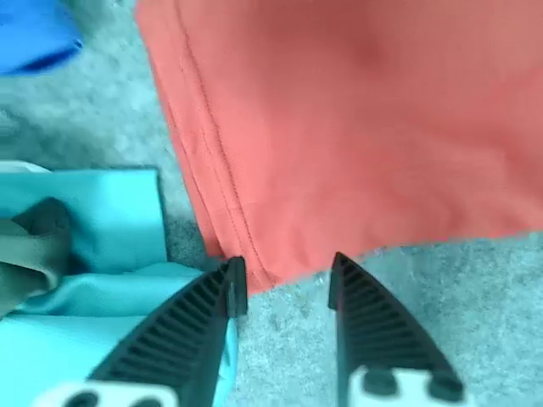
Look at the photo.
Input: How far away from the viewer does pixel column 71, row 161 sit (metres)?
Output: 0.205 metres
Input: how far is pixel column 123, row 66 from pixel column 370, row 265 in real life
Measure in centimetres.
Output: 17.1 centimetres
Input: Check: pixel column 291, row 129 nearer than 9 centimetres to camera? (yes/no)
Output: no
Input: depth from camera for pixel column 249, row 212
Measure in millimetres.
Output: 210 millimetres
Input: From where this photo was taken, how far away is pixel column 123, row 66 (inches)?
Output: 7.5 inches
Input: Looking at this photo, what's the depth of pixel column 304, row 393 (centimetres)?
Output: 25.5 centimetres
